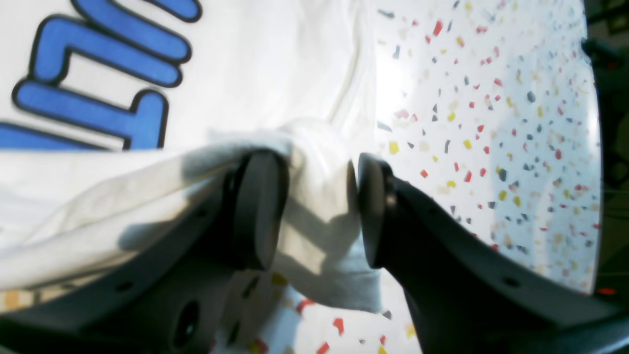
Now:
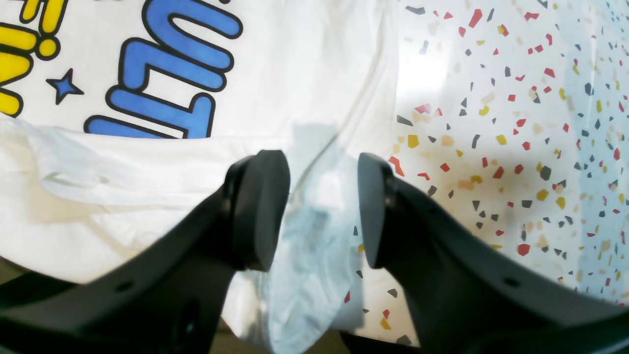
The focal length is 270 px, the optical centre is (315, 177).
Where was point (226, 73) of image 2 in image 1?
[182, 65]
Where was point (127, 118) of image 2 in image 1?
[36, 124]
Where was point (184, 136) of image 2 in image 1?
[124, 147]
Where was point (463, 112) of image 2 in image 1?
[434, 118]
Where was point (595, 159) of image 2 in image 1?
[539, 159]
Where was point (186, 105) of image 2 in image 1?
[127, 104]
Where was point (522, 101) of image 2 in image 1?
[479, 108]
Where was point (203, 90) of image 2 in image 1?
[151, 84]
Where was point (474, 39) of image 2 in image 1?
[438, 48]
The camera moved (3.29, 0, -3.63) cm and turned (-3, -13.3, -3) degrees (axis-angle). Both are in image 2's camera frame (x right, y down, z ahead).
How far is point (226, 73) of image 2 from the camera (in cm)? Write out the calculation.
Match in image 1: (182, 65)
Lens distortion: small
Corrected for the turn = (182, 65) rotated by (3, 13.3, 3) degrees = (257, 53)
Parallax in x = 257 − 226 = 31 px
Pixels from centre = 257 − 315 = -58 px
Depth = (focal length × move right − pixels from centre × move ahead) / parallax = (270 × 3.29 − (-58) × (-3.63)) / 31 = (888.3 − 210.54) / 31 = 677.76 / 31 = 21.9 cm
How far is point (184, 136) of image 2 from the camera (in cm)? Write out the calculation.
Match in image 1: (124, 147)
Lens distortion: small
Corrected for the turn = (124, 147) rotated by (3, 13.3, 3) degrees = (207, 130)
Parallax in x = 207 − 184 = 23 px
Pixels from centre = 207 − 315 = -108 px
Depth = (focal length × move right − pixels from centre × move ahead) / parallax = (270 × 3.29 − (-108) × (-3.63)) / 23 = (888.3 − 392.04) / 23 = 496.26 / 23 = 21.6 cm
